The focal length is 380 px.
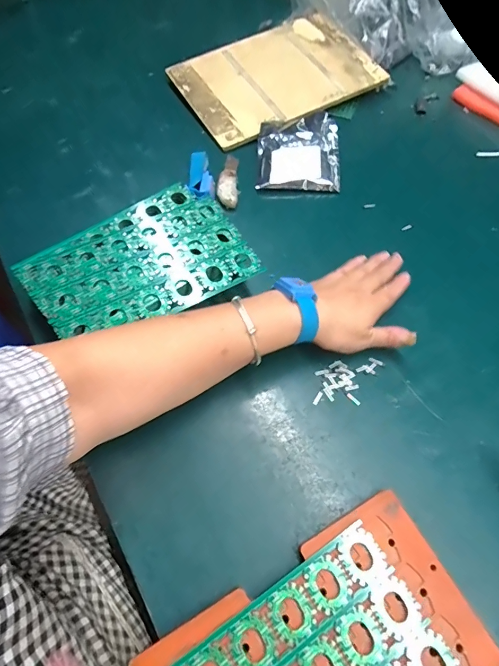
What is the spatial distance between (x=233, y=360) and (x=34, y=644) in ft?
0.715

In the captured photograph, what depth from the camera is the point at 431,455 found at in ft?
1.183

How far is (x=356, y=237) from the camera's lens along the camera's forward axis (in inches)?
19.43

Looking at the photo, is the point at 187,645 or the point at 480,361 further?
the point at 480,361

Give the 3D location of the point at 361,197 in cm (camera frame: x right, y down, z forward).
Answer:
(15.4, -18.5, 52.4)

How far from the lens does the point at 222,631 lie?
28.2cm

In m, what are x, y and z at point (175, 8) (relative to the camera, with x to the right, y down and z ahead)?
(-0.163, -0.716, 0.851)

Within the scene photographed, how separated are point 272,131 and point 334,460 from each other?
0.463 metres

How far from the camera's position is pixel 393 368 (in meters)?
0.403

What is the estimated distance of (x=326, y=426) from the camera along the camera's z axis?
0.373 m

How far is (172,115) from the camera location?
0.601 m

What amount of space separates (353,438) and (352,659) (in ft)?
0.541

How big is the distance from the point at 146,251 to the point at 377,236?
0.953 feet

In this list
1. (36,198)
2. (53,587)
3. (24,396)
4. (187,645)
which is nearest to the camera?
(24,396)

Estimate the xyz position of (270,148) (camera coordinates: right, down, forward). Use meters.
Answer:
(0.030, -0.263, 0.548)

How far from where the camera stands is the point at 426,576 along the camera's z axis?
0.303 m

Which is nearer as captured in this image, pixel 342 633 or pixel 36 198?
pixel 342 633

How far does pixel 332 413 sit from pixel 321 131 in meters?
0.405

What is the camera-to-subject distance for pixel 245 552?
1.064 ft

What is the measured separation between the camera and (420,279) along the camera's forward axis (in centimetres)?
46.2

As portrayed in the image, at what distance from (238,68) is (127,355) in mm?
581

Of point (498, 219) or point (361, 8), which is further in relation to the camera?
point (361, 8)

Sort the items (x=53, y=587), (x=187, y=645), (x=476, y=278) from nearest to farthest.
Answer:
(x=187, y=645)
(x=53, y=587)
(x=476, y=278)
